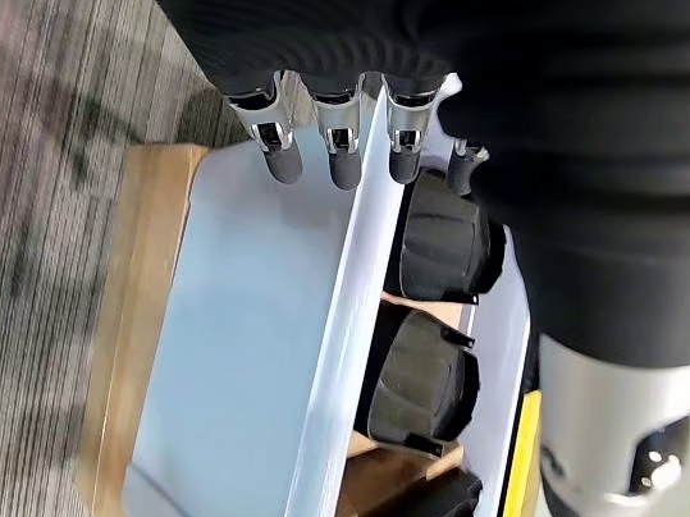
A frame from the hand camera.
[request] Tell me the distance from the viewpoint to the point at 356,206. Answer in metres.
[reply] 0.224 metres
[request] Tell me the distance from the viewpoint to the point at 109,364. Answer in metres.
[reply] 0.466 metres
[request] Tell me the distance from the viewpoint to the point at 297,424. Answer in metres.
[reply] 0.235 metres
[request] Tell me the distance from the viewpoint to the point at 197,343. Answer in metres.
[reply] 0.345 metres
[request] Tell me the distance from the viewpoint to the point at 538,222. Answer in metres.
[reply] 0.056 metres
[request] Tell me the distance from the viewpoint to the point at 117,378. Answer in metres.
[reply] 0.447 metres
